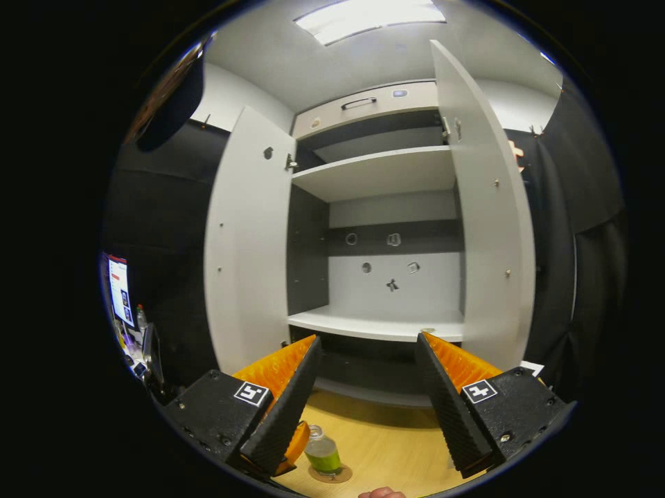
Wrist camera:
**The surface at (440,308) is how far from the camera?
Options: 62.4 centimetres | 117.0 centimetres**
62.4 centimetres

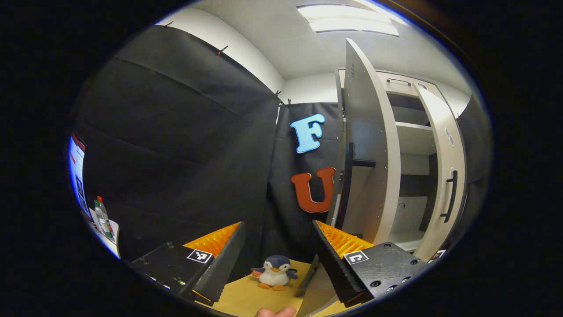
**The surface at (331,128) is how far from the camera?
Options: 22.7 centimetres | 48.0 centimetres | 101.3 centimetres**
101.3 centimetres

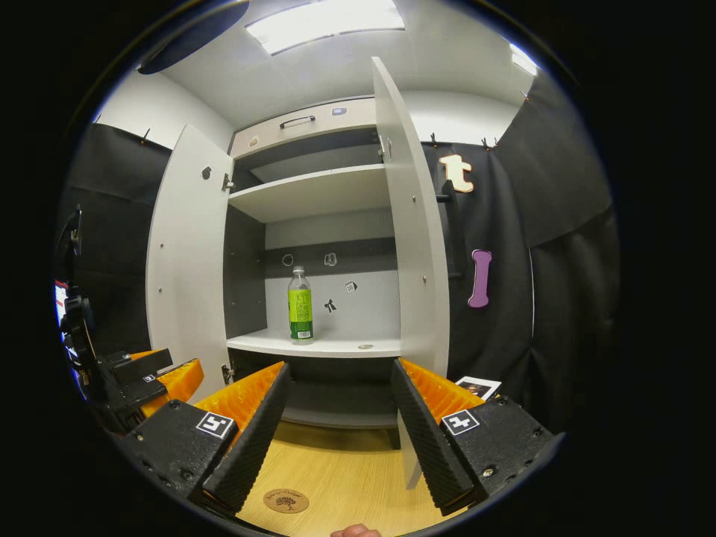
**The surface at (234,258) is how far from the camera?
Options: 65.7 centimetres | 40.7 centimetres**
65.7 centimetres

